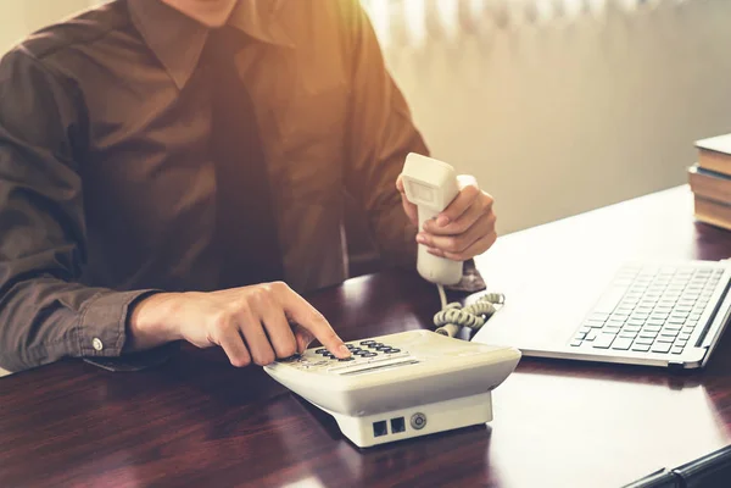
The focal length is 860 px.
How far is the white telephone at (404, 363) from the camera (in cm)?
75.3
